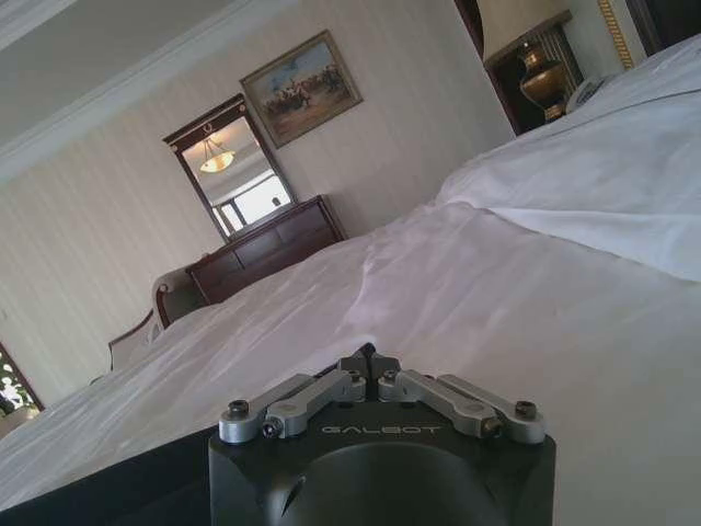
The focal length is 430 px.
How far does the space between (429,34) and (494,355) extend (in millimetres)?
3540

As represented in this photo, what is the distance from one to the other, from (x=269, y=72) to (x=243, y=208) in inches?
42.91

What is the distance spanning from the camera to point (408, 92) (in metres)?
3.336

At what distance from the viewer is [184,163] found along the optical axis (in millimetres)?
3475

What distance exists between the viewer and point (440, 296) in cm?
40.8

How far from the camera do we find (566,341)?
0.799ft

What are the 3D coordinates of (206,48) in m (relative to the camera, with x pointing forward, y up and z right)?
(3.349, 1.714, -1.086)

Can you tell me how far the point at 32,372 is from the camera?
3.870 metres

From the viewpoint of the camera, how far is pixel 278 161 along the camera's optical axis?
3.472 m

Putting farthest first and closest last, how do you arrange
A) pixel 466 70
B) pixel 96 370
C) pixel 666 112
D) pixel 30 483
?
pixel 96 370 → pixel 466 70 → pixel 30 483 → pixel 666 112

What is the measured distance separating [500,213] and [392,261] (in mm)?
187

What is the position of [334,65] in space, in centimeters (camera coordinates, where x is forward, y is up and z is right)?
(332.7, 157.0, -7.9)

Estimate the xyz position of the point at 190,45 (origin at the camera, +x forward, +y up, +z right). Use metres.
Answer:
(3.330, 1.731, -1.208)

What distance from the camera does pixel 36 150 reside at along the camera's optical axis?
348.1 cm

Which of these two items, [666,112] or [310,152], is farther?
[310,152]

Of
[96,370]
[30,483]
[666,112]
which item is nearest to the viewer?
[666,112]

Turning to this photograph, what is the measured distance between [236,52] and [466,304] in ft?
11.741

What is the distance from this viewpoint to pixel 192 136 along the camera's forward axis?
3438mm

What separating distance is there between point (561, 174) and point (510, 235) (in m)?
0.088

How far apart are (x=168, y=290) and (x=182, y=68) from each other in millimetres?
1796

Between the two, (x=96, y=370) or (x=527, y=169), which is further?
(x=96, y=370)

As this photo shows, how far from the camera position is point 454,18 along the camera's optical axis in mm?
3221

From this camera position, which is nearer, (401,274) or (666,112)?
(666,112)
